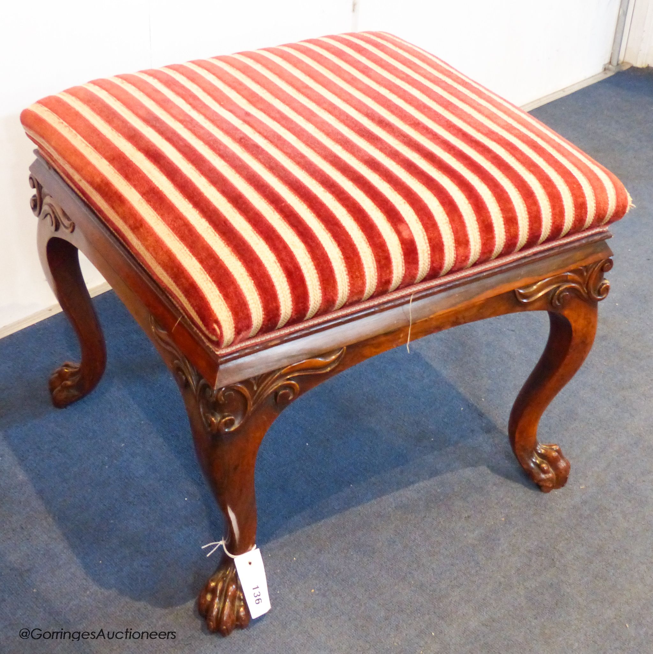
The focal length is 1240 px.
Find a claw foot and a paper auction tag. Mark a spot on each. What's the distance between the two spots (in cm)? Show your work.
Claw foot: pixel (224, 601), depth ≈ 134.2 cm
Paper auction tag: pixel (253, 581), depth ≈ 133.0 cm
Gap in the image plane ≈ 4.0 cm
Depth gap = 134.2 - 133.0 = 1.2 cm
Distance = √(gap in the image plane² + depth gap²) = √(4.0² + 1.2²) = 4.2 cm
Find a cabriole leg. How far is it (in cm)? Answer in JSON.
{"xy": [235, 456], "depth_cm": 120.1}
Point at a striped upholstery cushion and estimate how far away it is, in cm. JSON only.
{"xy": [313, 178], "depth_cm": 119.6}
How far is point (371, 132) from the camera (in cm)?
127.2
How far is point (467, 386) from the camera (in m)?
1.683
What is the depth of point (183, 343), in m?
1.163
